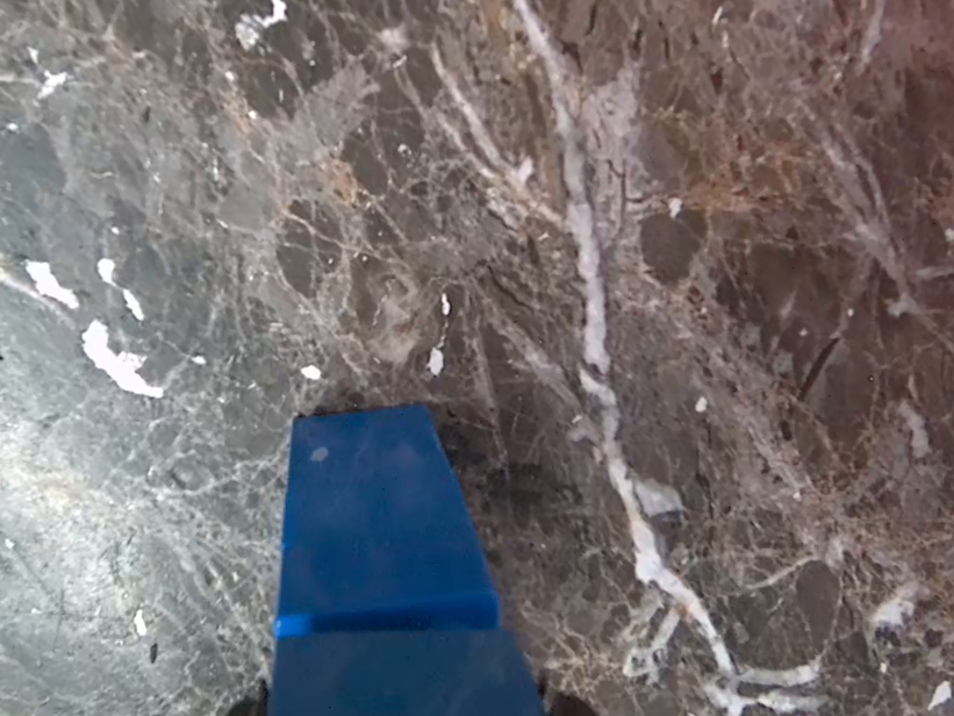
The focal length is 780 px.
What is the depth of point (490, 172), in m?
0.176
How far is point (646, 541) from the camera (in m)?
0.197
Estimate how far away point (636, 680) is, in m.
0.205
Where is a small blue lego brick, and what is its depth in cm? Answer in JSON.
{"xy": [379, 534], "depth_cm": 13.3}
